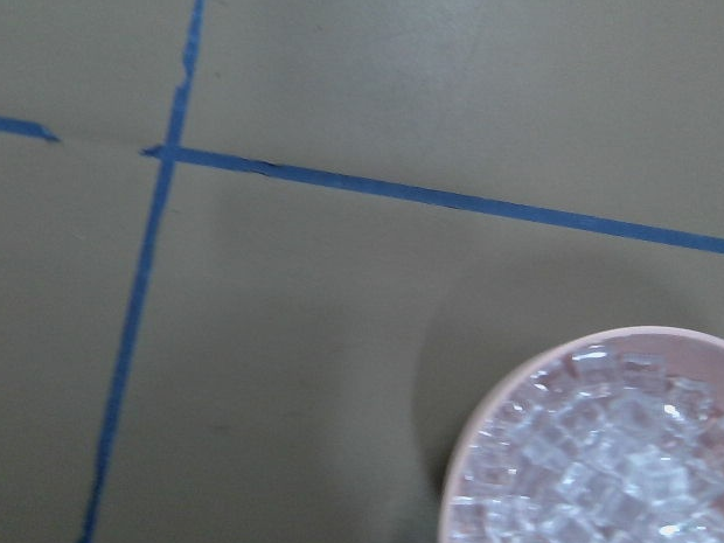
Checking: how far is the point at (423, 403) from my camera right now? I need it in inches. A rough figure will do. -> Approximately 14 inches
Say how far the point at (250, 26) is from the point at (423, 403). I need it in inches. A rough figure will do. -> Approximately 11 inches
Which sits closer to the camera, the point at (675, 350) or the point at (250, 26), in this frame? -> The point at (675, 350)
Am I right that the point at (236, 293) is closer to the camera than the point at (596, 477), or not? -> No
